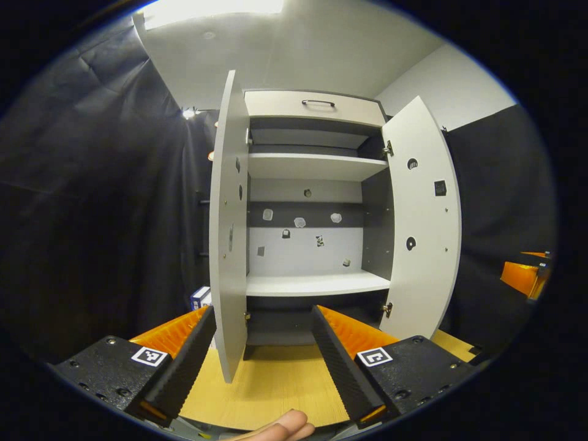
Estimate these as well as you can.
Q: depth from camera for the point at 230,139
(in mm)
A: ~313 mm
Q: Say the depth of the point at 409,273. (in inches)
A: ~18.2 in
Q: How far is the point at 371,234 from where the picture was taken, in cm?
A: ~77.2 cm
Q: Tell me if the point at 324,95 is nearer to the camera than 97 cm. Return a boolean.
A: True
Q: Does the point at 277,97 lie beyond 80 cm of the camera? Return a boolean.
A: False
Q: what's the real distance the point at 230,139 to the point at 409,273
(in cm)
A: ~56.9 cm
